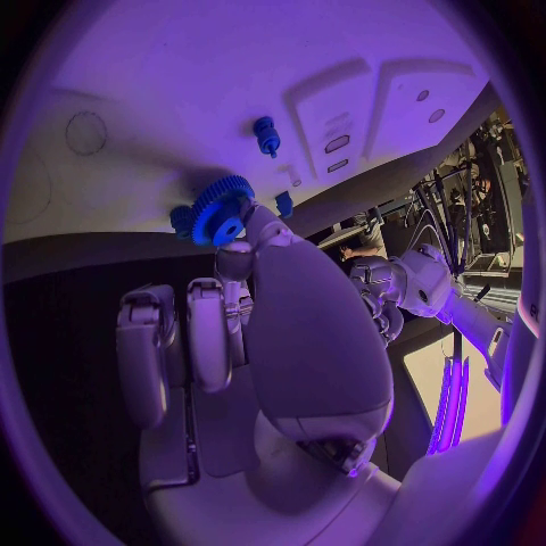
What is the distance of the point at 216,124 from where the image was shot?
0.221 feet

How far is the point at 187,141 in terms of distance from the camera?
0.223 ft

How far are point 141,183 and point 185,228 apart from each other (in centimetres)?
5.3

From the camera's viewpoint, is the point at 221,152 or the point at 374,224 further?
the point at 374,224

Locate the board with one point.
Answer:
(137, 80)

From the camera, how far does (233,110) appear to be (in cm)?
6.3

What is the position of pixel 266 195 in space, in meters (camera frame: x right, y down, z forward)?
(-0.003, -0.072, 0.169)

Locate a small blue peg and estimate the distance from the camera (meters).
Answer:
(269, 135), 0.076 meters

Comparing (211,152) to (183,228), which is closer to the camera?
(211,152)

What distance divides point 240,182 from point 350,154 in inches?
4.46

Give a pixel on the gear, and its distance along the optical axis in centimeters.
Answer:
[222,209], 10.8 centimeters

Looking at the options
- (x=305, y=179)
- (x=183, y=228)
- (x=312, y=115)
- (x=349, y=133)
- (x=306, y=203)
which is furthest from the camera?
(x=306, y=203)

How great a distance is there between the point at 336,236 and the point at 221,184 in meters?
1.590

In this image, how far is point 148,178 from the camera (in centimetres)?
7.4

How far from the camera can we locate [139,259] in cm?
18.1

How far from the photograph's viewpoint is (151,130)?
1.97 inches

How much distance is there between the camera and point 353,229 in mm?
1368

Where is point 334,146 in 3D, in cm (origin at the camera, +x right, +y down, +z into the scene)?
(5.6, -8.7, 10.7)

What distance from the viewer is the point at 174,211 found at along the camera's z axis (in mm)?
118

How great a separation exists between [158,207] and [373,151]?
220 mm
